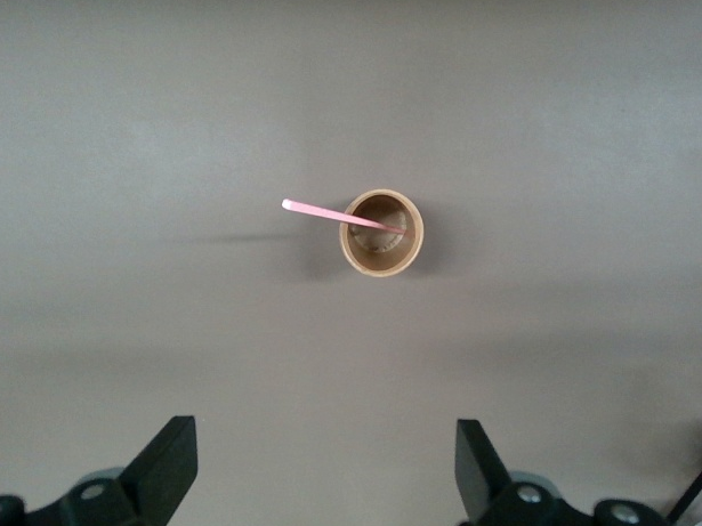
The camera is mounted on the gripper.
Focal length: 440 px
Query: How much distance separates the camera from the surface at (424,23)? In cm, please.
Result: 50.0
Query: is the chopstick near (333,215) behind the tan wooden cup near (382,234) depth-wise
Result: No
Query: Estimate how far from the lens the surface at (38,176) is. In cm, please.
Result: 54.5
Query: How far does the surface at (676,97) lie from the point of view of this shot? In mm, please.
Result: 500
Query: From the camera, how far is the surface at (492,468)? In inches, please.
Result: 4.5
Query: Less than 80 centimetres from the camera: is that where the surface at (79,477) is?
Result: Yes
